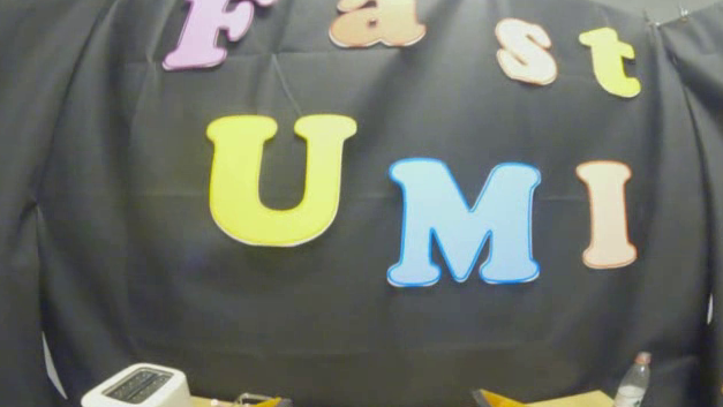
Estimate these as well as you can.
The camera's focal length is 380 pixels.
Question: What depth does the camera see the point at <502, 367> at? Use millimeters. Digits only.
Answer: 803

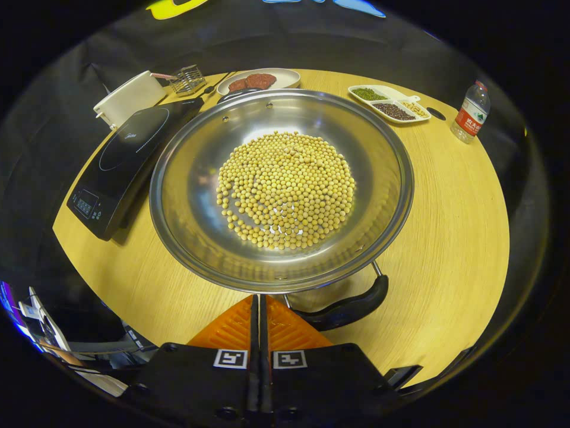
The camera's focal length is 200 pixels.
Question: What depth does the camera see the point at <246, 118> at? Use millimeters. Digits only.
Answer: 234

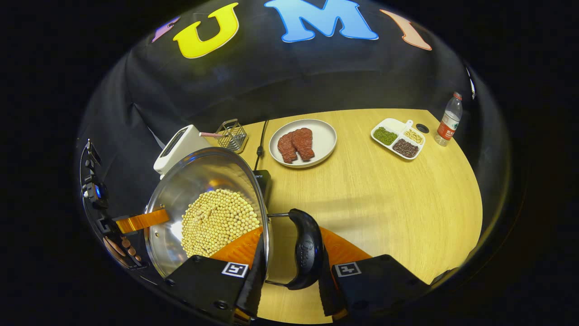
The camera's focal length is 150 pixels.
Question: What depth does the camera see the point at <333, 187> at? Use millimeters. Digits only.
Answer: 333

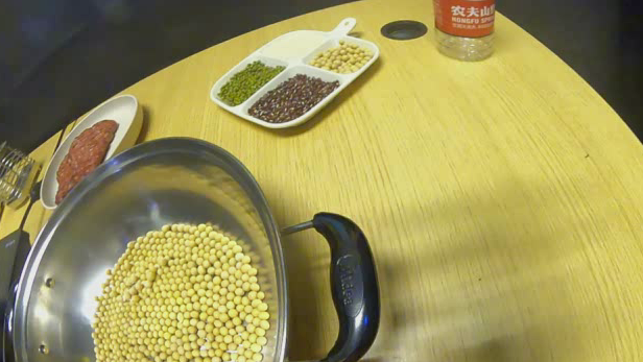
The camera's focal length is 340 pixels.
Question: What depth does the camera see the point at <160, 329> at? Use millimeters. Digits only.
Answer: 212

